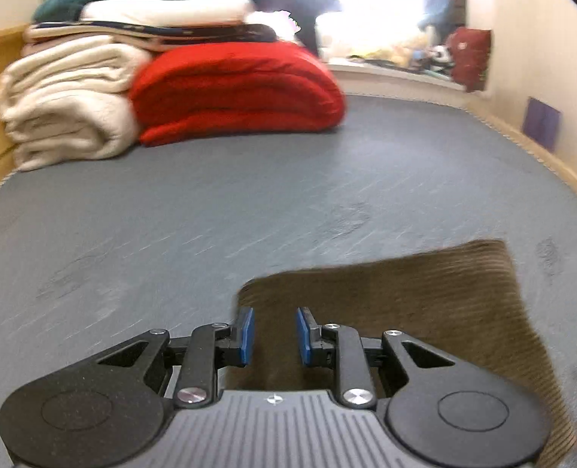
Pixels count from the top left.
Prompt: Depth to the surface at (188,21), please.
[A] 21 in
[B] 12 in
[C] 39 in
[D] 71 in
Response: A

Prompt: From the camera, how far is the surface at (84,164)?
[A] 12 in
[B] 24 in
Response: B

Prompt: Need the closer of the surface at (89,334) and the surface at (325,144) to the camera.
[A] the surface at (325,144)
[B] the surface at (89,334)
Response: B

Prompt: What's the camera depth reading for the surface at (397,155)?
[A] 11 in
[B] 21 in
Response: B

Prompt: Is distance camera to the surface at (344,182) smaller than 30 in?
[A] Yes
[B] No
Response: A

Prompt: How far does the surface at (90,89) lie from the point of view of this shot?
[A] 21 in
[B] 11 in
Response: A

